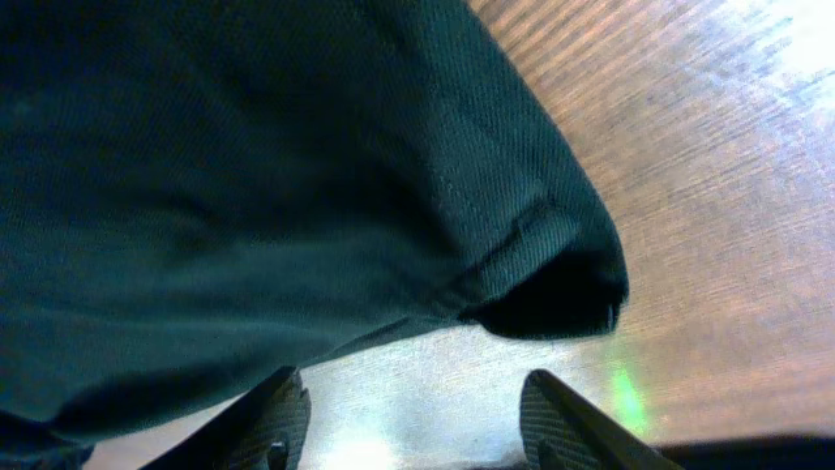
Q: From the wrist camera's point of view, how high or low is the black fabric at (296, 191) relative to the gripper's aim?
A: 4.0 cm up
Q: Do I correct left or right to get aligned with the black fabric at (296, 191)?
A: left
Q: what's the forward distance to the black fabric at (296, 191) from the fingertips along the gripper's pointing direction
A: 2.0 cm
